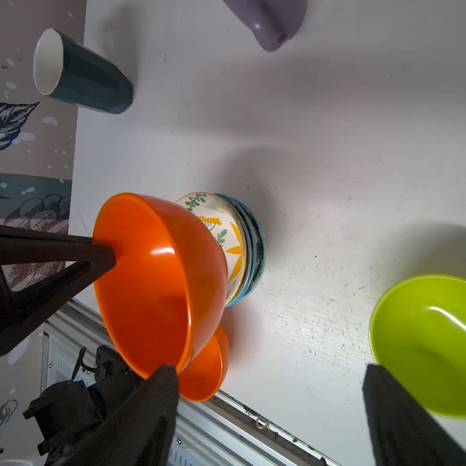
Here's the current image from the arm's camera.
Left of the end effector or right of it, where's the lime green bowl located at (449,342)?
Answer:
Right for the lime green bowl located at (449,342).
How big is the sideways gap from the hand to the orange bowl located at (161,293), and which way? Answer in millimeters. A rough figure will do.
Answer:
I'd say 86 mm to the left.
distance camera the lime green bowl located at (449,342)
Answer in millimeters. A rough figure will do.
Answer:
About 249 mm from the camera.
Report the distance the orange bowl located at (161,293) lies ahead of the fingertips along the gripper's heading. Answer in millimeters. A rough figure will do.
Answer:
Still 100 mm.
